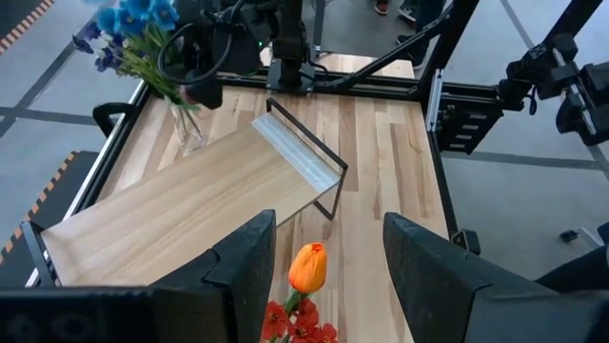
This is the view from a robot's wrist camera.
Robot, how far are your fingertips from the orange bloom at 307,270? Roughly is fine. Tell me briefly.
Roughly 170 millimeters.
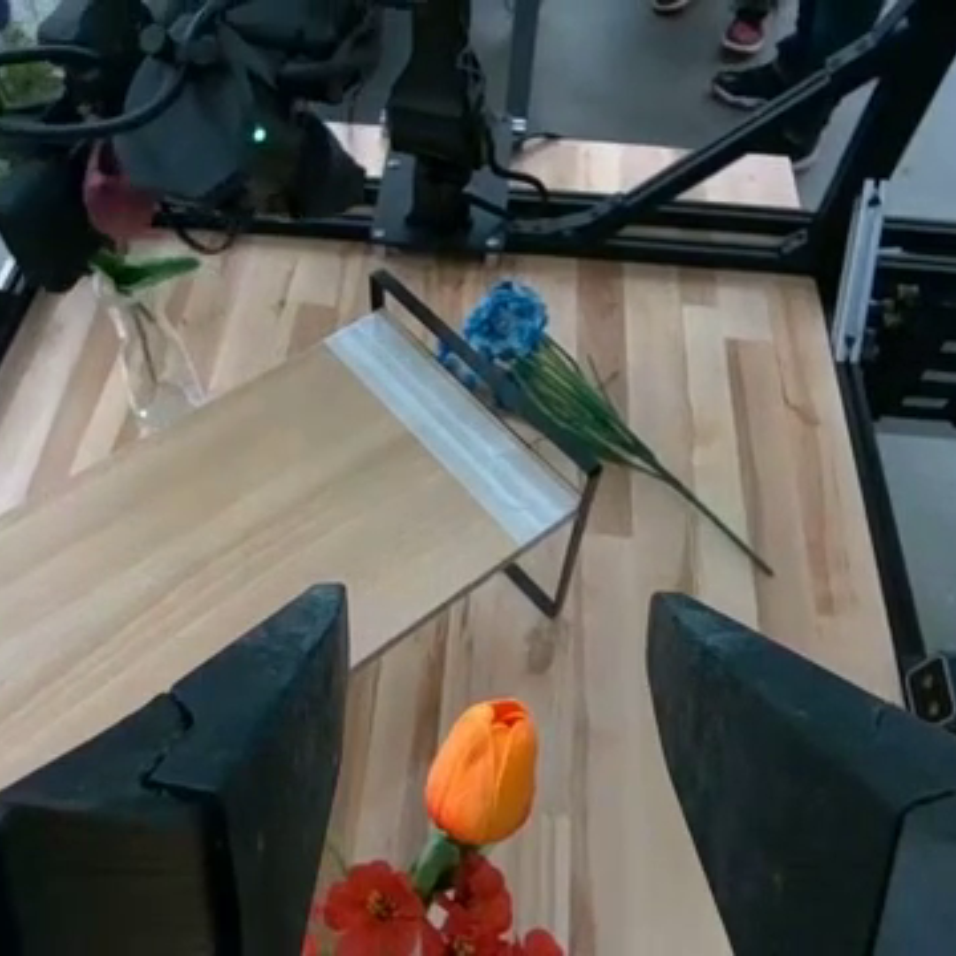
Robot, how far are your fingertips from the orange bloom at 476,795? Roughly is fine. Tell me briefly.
Roughly 165 millimeters.
